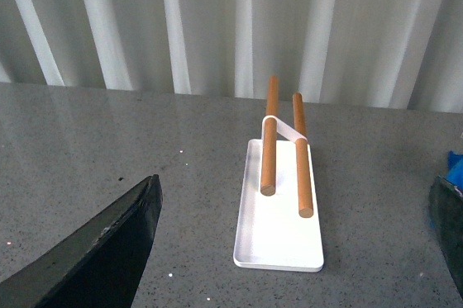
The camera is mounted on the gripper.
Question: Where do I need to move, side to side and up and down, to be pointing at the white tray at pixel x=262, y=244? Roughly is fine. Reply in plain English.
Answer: That's 1cm to the left and 27cm down.

